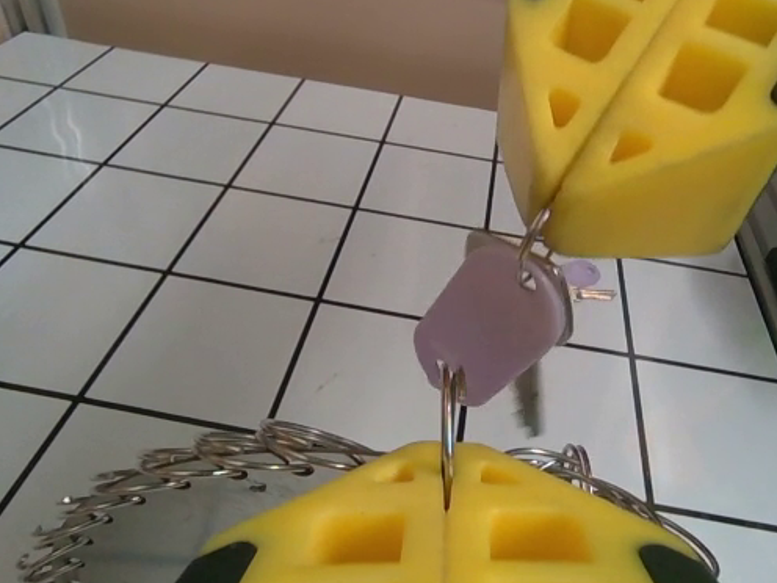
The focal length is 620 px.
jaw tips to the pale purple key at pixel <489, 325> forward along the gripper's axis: 2.3 cm.
